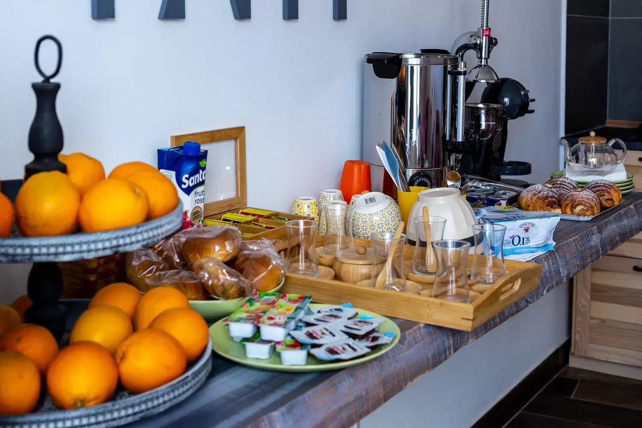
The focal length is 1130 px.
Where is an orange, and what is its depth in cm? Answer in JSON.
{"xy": [82, 376], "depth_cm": 129.0}
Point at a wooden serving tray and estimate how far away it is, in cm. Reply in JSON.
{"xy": [421, 303], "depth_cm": 163.7}
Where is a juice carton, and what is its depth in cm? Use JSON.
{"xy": [186, 178], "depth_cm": 179.9}
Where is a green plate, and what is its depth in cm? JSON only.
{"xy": [274, 360], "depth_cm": 146.6}
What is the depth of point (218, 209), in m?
1.979
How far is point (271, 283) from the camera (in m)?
1.682
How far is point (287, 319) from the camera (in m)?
1.493
